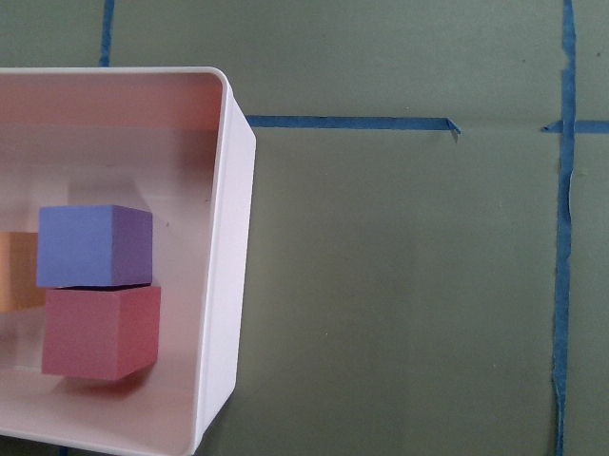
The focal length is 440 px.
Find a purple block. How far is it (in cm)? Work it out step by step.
Location: (91, 246)
Endpoints: (94, 206), (94, 286)
Apparent size = 286 - 206 = 80 px
Physical size ≈ 5.9 cm
Depth = focal length * physical size / apparent size = 440 * 5.9 / 80 = 32.5 cm
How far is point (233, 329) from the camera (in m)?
0.343
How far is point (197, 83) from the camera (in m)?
0.293
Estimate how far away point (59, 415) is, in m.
0.312
